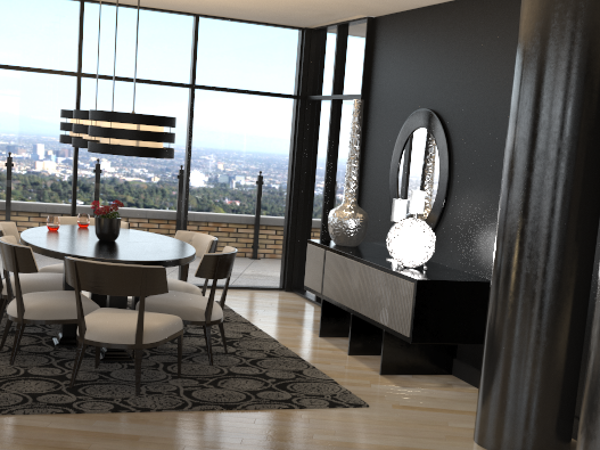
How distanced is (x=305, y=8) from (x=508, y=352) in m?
4.57

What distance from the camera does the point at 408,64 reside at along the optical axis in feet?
27.5

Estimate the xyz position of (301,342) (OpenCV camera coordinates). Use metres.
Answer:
(0.01, 0.95, 8.08)

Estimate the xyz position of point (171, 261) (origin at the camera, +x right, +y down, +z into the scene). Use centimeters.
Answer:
(-83, 24, 659)

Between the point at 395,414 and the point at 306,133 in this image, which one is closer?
the point at 395,414

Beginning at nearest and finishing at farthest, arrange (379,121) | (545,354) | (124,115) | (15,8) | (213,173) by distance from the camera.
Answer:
1. (545,354)
2. (124,115)
3. (379,121)
4. (15,8)
5. (213,173)

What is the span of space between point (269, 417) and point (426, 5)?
3.83 m

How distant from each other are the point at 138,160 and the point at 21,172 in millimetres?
1122

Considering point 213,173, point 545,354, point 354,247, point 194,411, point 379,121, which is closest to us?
point 545,354

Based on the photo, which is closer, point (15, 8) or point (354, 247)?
point (354, 247)

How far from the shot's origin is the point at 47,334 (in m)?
7.56

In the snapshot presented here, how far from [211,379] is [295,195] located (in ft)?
14.2

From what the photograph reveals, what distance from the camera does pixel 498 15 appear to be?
7.02 metres

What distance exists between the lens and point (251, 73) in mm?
10463

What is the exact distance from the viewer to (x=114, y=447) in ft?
16.6

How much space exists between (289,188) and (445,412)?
483cm

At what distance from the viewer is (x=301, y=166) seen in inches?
417

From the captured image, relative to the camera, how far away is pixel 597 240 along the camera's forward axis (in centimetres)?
576

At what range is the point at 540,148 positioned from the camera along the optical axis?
525cm

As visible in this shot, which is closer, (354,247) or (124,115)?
(124,115)

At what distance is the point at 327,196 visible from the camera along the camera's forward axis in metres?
9.92

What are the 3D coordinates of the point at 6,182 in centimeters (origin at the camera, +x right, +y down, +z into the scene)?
(-280, -39, 985)

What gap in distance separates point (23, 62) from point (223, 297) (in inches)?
151
